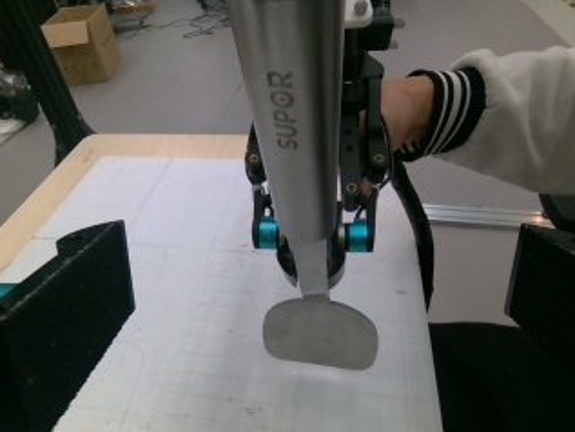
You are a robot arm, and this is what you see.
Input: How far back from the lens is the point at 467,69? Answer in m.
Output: 0.314
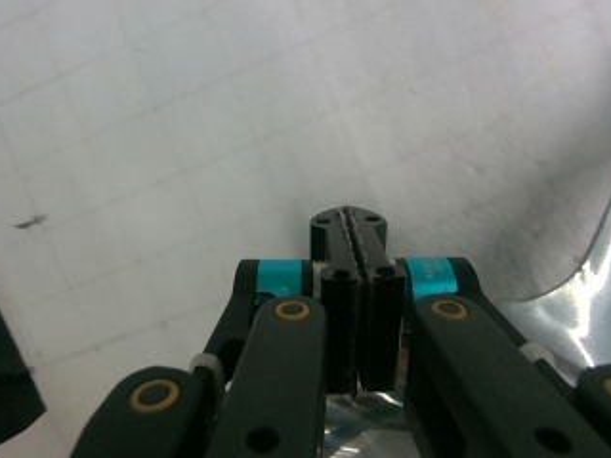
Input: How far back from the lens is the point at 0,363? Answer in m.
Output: 0.133
